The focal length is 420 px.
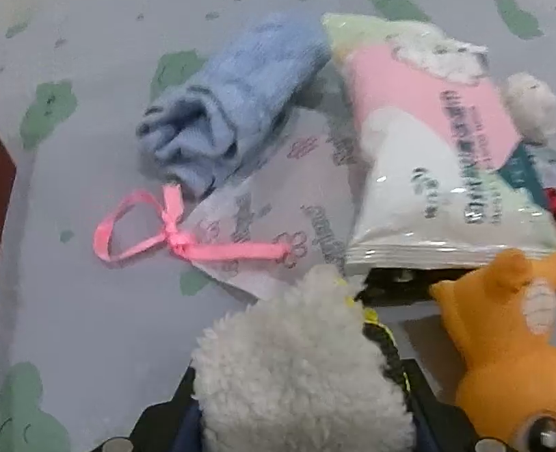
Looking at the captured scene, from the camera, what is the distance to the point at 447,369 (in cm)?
14.3

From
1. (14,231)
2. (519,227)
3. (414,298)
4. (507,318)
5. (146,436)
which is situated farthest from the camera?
(14,231)

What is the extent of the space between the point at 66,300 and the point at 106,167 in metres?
0.078

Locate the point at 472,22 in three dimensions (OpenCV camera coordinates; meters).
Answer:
(0.158, -0.173, 0.296)

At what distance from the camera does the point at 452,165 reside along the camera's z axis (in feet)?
0.455

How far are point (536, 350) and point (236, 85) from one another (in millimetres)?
156

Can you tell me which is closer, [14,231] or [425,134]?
[425,134]

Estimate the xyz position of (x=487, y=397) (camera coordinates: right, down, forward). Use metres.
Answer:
(0.060, 0.049, 0.104)

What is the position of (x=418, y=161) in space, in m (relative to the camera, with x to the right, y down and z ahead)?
(0.048, -0.022, 0.138)

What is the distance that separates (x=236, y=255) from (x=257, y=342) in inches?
2.61

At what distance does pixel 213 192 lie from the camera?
0.198 meters

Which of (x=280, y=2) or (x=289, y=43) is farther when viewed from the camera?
(x=280, y=2)

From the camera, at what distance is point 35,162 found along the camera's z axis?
22.0cm

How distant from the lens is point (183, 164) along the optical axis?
0.188 m

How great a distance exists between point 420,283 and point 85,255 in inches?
5.76

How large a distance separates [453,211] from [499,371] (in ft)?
0.182

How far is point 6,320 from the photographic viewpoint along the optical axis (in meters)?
0.162

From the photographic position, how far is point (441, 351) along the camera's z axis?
147mm

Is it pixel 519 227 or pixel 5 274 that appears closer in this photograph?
pixel 519 227

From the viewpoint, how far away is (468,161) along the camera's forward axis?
14.1 cm

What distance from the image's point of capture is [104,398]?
14.2 centimetres

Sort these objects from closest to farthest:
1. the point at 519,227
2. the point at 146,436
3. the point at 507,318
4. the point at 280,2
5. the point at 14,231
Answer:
the point at 146,436, the point at 507,318, the point at 519,227, the point at 14,231, the point at 280,2

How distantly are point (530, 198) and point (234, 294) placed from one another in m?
0.123
